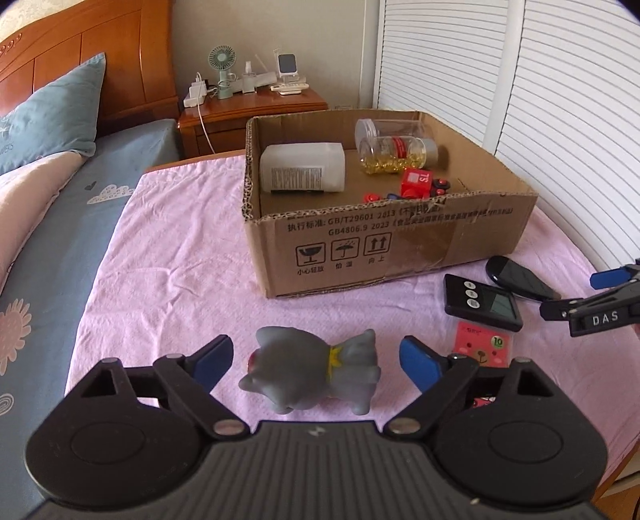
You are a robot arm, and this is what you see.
### Need the closer of the white bottle at (302,168) and the open cardboard box at (400,240) to the camera.
a: the open cardboard box
b: the white bottle
a

### Camera distance of the grey toy elephant at (312,372)?
a: 2.8 in
b: 5.5 in
c: 3.9 in
b

### Is the red toy at (416,184) nearer to the camera than the nightstand at (267,101), or the other way round?
a: the nightstand
b: the red toy
b

### What's the camera's distance to the capsule jar at (396,154)?
a: 12.4 in
b: 5.6 in
a

### What is the distance between the grey toy elephant at (312,372) and the white bottle at (302,168), measured point to point?
a: 7.8 in
b: 15.9 in
c: 3.9 in
d: 32.1 in
a

### Tell me the depth offset from the point at (135,234) to the point at (123,107).
a: 34.0 in
b: 19.5 in
b

